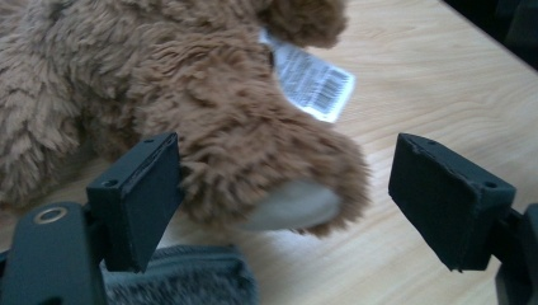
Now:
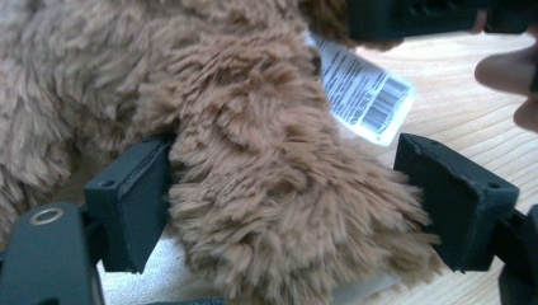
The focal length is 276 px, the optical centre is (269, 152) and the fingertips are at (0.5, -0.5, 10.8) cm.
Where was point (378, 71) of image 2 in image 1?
[324, 65]
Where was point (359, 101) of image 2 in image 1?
[308, 88]
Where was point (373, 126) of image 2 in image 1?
[320, 107]
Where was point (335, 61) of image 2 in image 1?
[290, 58]
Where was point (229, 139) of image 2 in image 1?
[194, 97]
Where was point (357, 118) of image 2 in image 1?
[307, 102]
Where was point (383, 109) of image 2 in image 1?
[328, 94]
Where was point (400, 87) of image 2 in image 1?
[341, 76]
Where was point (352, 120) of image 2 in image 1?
[303, 103]
